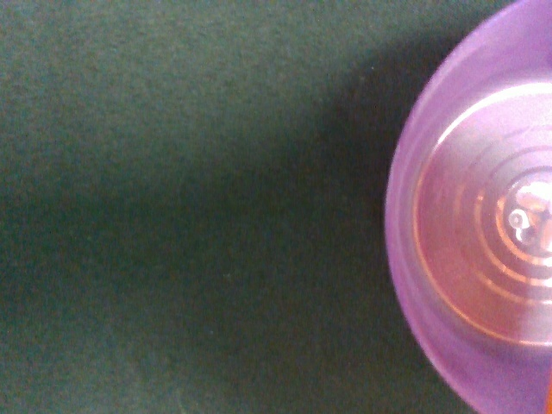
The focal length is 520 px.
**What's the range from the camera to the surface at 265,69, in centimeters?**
17.4

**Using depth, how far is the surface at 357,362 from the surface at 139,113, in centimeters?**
11.0

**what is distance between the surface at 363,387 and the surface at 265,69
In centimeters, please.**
11.0

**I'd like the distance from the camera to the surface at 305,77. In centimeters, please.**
17.4

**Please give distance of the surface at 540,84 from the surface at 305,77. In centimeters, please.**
7.5

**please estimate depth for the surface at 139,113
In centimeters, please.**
17.5

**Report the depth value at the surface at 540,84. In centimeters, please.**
17.1

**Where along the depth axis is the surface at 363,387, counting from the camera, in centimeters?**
17.4

